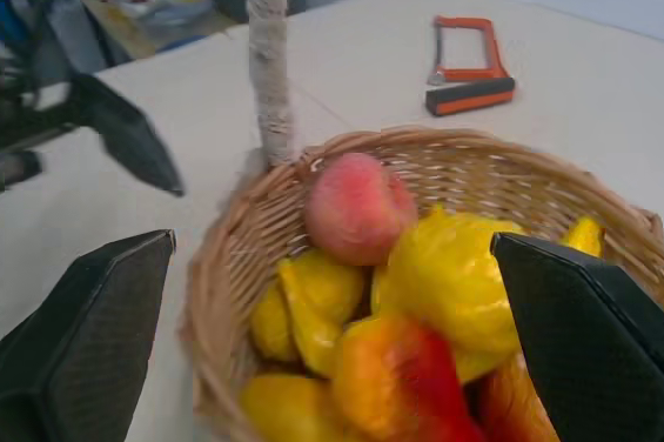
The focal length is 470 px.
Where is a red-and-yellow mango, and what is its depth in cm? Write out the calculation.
Pixel: (401, 381)
Edges: (357, 429), (462, 388)
Span in pixels = √((462 − 357)² + (429 − 388)²) = 113 px
Physical span ≈ 4.2 cm
Depth = focal length × physical span ÷ span in pixels = 470 × 4.2 ÷ 113 = 17.5 cm
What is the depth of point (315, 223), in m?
0.229
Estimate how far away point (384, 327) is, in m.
0.180
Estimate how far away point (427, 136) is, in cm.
25.5
